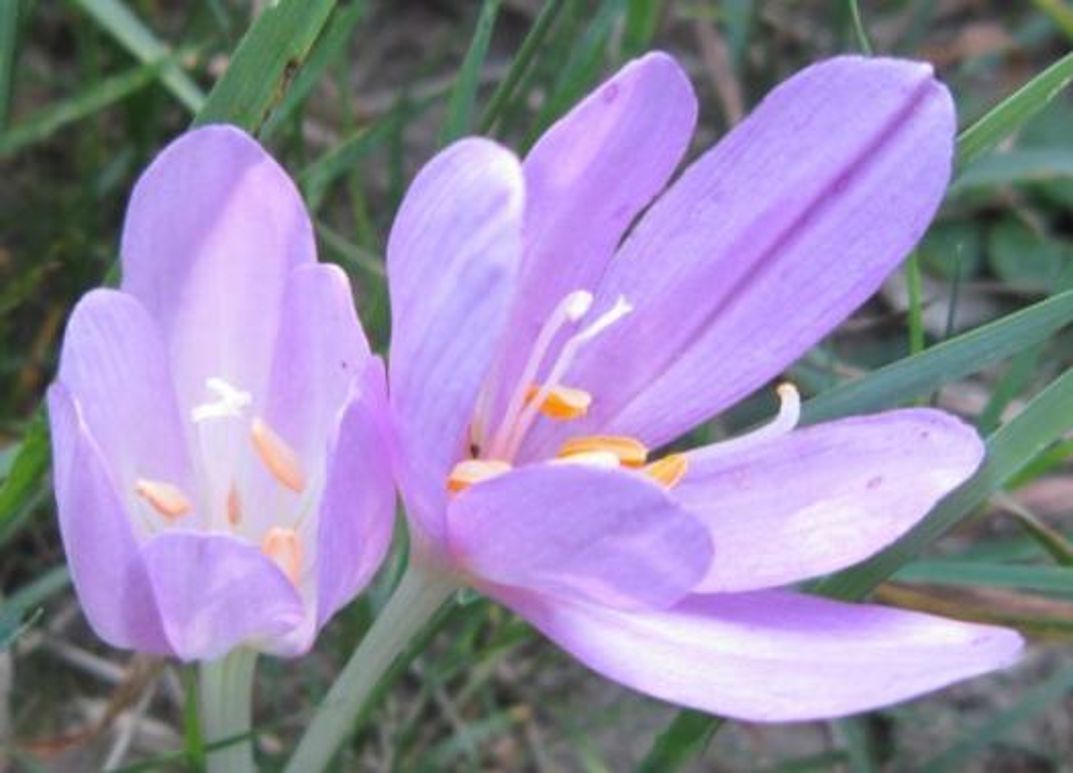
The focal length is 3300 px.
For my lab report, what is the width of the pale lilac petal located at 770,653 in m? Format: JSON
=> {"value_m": 0.011}
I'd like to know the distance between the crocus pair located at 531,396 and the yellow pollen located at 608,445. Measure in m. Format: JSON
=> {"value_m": 0.009}
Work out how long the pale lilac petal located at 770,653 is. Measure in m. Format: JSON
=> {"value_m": 0.043}
